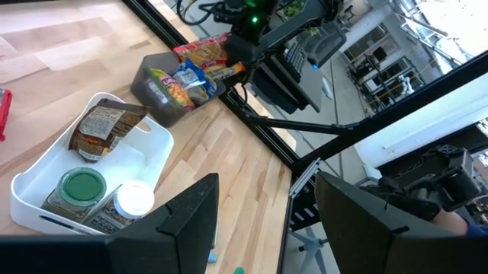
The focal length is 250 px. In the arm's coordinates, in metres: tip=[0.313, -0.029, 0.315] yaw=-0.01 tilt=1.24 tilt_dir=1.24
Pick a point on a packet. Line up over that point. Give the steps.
Packet: at (112, 117)
Where the gripper would land: below the image
Offset right in the image ≈ -0.053 m
Offset up in the image ≈ 0.204 m
Image right, in the arm's axes = (cos(yaw), sin(yaw)) = (cos(-0.01), sin(-0.01)) = (1.000, -0.010)
Image up, in the arm's axes = (-sin(yaw), cos(yaw)) = (0.010, 1.000)
Move = offset right × image right + offset up × image up = -0.053 × (1.000, -0.010) + 0.204 × (0.010, 1.000) = (-0.051, 0.205) m
New position = tip + move = (0.313, -0.029) + (-0.051, 0.205) = (0.262, 0.176) m
Length of the move = √((-0.051)² + 0.205²) = 0.211 m
Lined up already (within 0.02 m)? 0.211 ≥ 0.02, so no
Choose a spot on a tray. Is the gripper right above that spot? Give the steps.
Tray: at (136, 160)
Where the gripper would land: below the image
Offset right in the image ≈ 0.019 m
Offset up in the image ≈ 0.216 m
Image right, in the arm's axes = (cos(yaw), sin(yaw)) = (cos(-0.01), sin(-0.01)) = (1.000, -0.010)
Image up, in the arm's axes = (-sin(yaw), cos(yaw)) = (0.010, 1.000)
Move = offset right × image right + offset up × image up = 0.019 × (1.000, -0.010) + 0.216 × (0.010, 1.000) = (0.021, 0.216) m
New position = tip + move = (0.313, -0.029) + (0.021, 0.216) = (0.334, 0.187) m
Length of the move = √(0.021² + 0.216²) = 0.217 m
Lined up (within 0.02 m)? 0.217 ≥ 0.02, so no
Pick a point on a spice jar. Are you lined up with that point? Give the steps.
Spice jar: at (78, 192)
Where the gripper would land: below the image
Offset right in the image ≈ -0.048 m
Offset up in the image ≈ 0.072 m
Image right, in the arm's axes = (cos(yaw), sin(yaw)) = (cos(-0.01), sin(-0.01)) = (1.000, -0.010)
Image up, in the arm's axes = (-sin(yaw), cos(yaw)) = (0.010, 1.000)
Move = offset right × image right + offset up × image up = -0.048 × (1.000, -0.010) + 0.072 × (0.010, 1.000) = (-0.047, 0.072) m
New position = tip + move = (0.313, -0.029) + (-0.047, 0.072) = (0.266, 0.043) m
Length of the move = √((-0.047)² + 0.072²) = 0.086 m
Lined up (within 0.02 m)? 0.086 ≥ 0.02, so no
